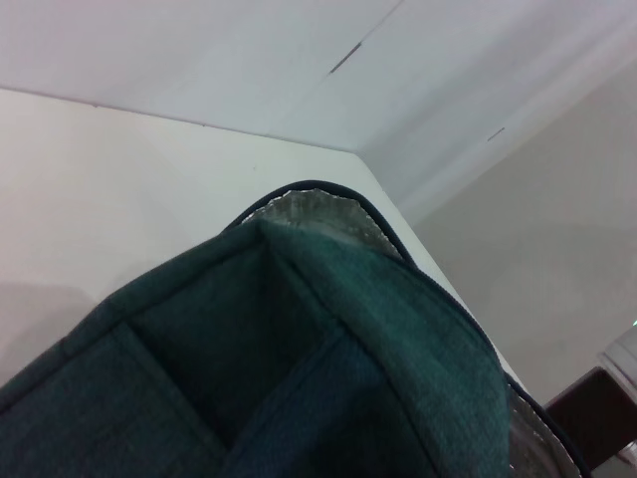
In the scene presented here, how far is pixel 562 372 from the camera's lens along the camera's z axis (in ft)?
5.192

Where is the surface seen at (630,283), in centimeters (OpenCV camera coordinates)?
(76.9, 10.0, 148.0)

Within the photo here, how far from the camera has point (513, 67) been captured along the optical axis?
0.930 m

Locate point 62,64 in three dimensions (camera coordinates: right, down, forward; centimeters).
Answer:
(-17.4, -12.4, 42.6)

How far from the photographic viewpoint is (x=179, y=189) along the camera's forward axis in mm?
515

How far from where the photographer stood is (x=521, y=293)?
1.588 m

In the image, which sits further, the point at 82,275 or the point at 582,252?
the point at 582,252

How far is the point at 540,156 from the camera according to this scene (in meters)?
1.520

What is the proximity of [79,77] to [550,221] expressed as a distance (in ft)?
4.372

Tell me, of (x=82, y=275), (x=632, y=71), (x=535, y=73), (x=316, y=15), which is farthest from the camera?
(x=632, y=71)

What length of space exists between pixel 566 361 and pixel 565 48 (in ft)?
2.919

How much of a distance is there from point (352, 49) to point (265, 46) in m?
0.122

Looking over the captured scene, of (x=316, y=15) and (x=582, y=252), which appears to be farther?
(x=582, y=252)

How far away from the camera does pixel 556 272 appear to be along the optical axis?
5.068ft

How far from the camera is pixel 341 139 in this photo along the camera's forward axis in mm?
828

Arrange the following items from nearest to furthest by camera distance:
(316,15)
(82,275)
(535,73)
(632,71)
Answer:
(82,275) → (316,15) → (535,73) → (632,71)

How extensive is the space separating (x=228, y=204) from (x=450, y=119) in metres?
0.561

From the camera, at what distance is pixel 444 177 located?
137.1 centimetres

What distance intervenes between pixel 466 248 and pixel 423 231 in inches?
4.79

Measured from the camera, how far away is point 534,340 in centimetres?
158.9

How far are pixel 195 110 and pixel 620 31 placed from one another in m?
0.845

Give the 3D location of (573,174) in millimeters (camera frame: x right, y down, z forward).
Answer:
(639, -164, 1495)

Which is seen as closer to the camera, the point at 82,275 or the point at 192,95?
the point at 82,275
